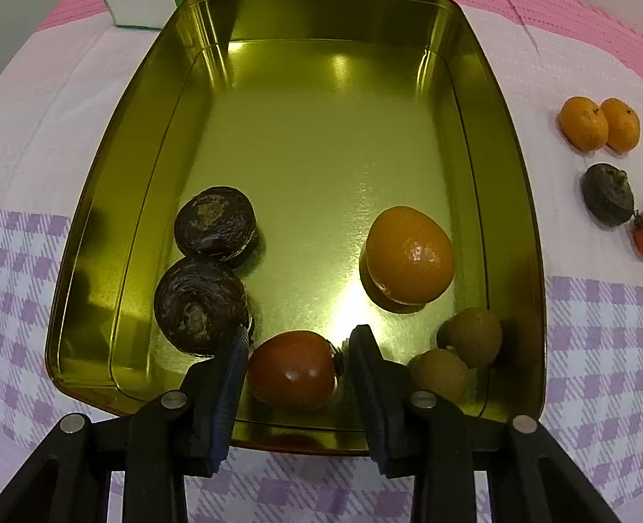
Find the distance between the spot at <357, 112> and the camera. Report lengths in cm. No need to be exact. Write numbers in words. Nineteen centimetres
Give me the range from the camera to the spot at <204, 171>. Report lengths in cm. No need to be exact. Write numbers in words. Seventeen centimetres
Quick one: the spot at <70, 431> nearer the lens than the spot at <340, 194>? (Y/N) Y
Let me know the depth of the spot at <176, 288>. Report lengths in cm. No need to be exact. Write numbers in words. Twelve centimetres
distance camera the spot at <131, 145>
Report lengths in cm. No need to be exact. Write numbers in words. Fourteen centimetres
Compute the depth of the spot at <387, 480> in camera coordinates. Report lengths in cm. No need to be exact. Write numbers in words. Thirteen centimetres
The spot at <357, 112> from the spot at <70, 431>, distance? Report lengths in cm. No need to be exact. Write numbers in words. Twenty centimetres
